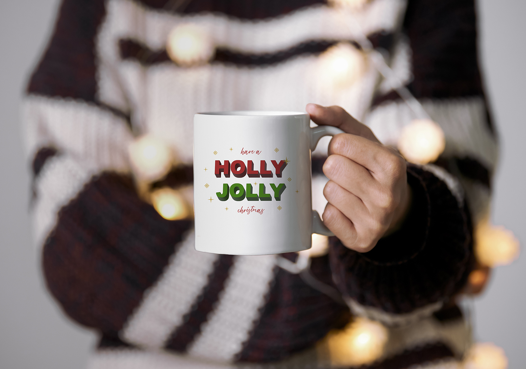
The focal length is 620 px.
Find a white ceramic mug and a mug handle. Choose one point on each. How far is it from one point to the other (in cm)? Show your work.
White ceramic mug: pixel (254, 181), depth ~ 41.3 cm
Mug handle: pixel (313, 143), depth ~ 43.8 cm
Difference in the image plane ~ 4.9 cm
Depth difference = 43.8 - 41.3 = 2.5 cm
Total distance = sqrt(difference in the image plane**2 + depth difference**2) = sqrt(4.9**2 + 2.5**2) = 5.5 cm
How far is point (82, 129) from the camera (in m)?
0.65
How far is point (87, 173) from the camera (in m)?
0.62
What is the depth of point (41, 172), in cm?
62.8
